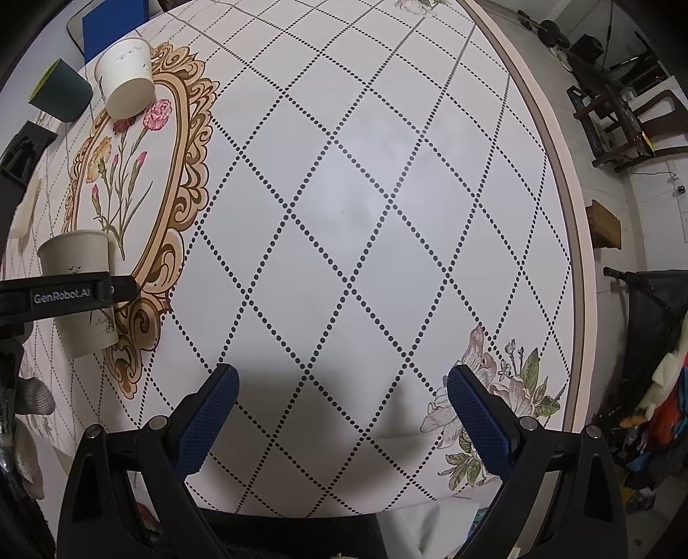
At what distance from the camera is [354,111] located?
159mm

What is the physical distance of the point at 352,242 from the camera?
160 millimetres

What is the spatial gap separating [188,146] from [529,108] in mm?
309

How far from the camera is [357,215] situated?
160 millimetres

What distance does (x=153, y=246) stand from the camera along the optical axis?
15.8 centimetres

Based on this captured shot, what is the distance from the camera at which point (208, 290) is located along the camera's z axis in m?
0.16

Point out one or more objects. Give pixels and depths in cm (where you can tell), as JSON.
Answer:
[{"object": "small wooden block", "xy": [604, 224]}, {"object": "table", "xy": [387, 214], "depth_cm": 16.0}, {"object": "dark teal cup", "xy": [59, 94]}]

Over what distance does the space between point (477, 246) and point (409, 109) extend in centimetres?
11.4

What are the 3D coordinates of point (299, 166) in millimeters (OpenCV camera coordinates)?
(-28, -82, 159)

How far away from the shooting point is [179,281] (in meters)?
0.16

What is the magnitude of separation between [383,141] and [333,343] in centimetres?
13.9

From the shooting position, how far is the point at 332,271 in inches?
6.28

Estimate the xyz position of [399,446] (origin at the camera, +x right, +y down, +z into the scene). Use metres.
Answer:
(0.041, 0.111, 0.160)

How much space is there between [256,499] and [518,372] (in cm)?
23.4

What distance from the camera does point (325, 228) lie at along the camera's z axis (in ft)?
0.52
